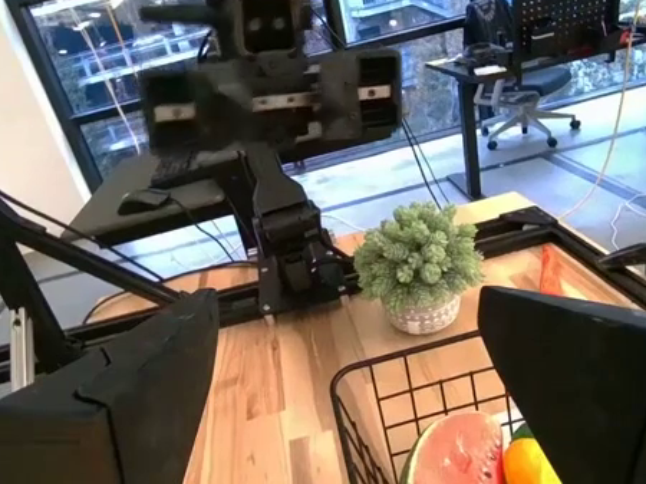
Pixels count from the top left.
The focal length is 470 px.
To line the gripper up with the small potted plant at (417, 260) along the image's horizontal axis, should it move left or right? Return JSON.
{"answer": "right"}
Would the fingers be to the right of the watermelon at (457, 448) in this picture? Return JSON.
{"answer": false}
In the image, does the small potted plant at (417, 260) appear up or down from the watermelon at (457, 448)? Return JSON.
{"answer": "up"}
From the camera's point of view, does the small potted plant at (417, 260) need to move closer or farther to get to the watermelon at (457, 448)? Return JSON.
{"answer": "closer"}
